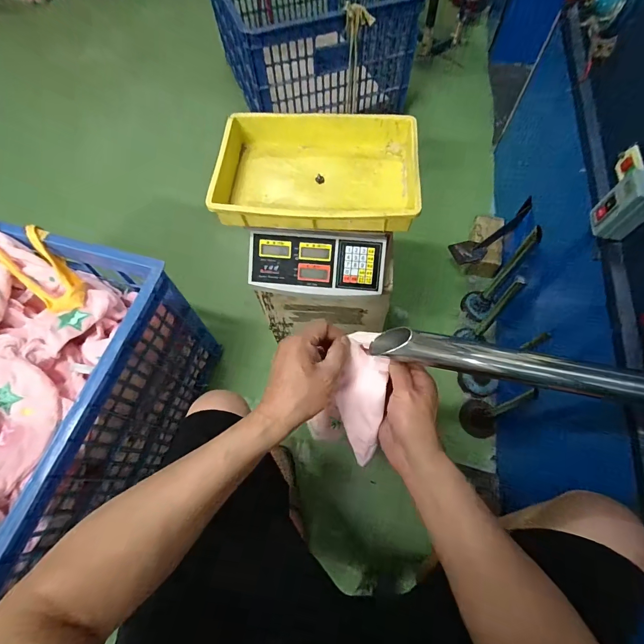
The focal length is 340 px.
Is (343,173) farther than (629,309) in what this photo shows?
Yes

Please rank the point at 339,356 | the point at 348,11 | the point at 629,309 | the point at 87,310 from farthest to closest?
the point at 348,11, the point at 87,310, the point at 629,309, the point at 339,356

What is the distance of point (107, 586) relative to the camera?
283 millimetres

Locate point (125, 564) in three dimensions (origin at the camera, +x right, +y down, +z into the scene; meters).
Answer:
(-0.164, 0.203, 0.293)

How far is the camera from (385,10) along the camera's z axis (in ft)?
3.901

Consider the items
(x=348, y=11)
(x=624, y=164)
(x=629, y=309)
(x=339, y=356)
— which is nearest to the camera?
(x=339, y=356)

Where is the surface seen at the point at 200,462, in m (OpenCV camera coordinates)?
(-0.117, 0.136, 0.337)

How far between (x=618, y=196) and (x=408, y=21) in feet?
3.571

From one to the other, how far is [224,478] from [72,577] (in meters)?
0.129

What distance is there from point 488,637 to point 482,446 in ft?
2.238

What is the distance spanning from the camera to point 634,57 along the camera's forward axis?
627 millimetres

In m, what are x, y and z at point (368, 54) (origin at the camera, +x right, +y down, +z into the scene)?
(0.177, -1.001, 1.297)

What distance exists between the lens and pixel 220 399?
0.583 meters

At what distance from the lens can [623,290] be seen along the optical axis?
55.8cm

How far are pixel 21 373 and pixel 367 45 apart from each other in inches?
57.67

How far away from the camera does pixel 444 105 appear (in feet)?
5.883

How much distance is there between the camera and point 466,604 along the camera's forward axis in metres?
0.314

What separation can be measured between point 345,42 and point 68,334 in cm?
123.4

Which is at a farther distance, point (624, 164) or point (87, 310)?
point (87, 310)

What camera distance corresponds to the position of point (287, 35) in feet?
3.724

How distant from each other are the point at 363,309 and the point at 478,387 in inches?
17.34

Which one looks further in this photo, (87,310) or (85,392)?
(87,310)

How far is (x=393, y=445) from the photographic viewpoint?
1.207 ft
